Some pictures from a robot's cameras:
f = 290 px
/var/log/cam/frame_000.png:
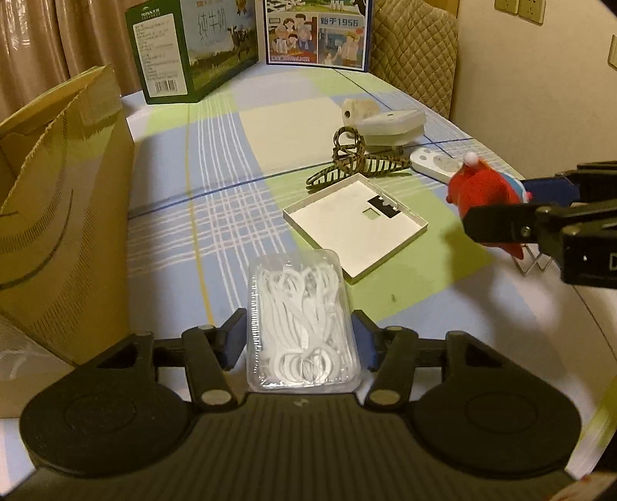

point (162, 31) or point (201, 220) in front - Point (201, 220)
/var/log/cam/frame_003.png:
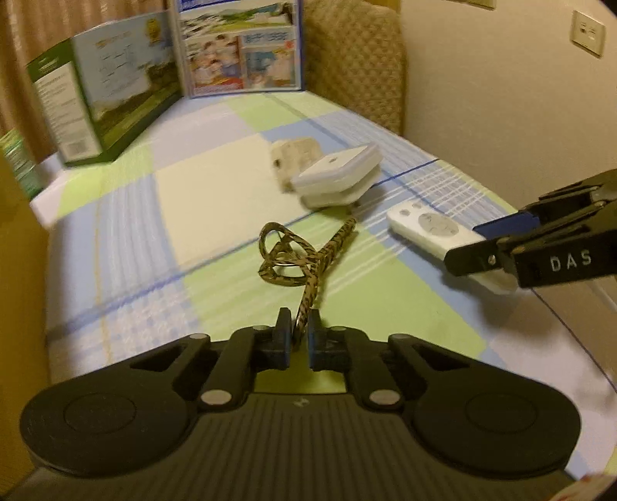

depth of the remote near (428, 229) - 19.4 cm
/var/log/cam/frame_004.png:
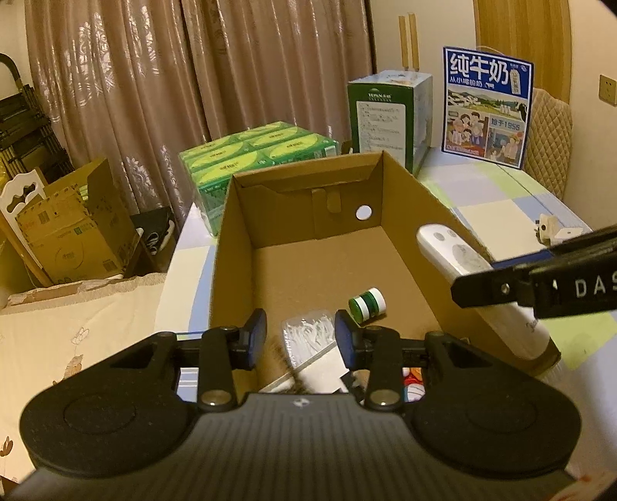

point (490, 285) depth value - 12.1 cm
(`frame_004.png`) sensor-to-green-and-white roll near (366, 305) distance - 30.0 cm
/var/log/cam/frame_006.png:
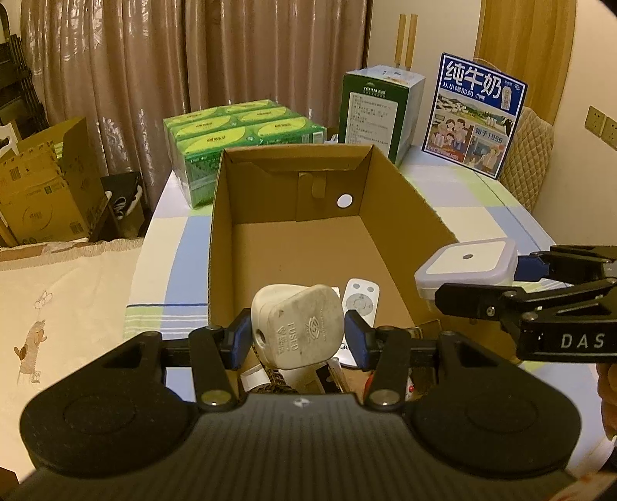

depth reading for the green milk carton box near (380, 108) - 47.3 cm
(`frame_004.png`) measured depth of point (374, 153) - 36.5 cm
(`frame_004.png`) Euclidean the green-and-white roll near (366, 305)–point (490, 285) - 18.6 cm
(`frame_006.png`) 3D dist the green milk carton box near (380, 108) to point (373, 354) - 48.9 cm
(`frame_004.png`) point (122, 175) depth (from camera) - 139.9 cm
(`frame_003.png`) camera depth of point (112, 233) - 24.2 cm
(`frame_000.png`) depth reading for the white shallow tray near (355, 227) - 23.2 cm
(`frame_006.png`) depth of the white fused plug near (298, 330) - 13.4 cm
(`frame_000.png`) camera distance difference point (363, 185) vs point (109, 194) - 6.4 cm
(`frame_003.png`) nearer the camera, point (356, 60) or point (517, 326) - Point (517, 326)
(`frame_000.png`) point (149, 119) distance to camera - 39.6 cm
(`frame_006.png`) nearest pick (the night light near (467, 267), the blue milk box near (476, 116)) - The night light
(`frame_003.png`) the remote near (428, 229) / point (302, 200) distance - 11.8 cm
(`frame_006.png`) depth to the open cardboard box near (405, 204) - 32.1 cm
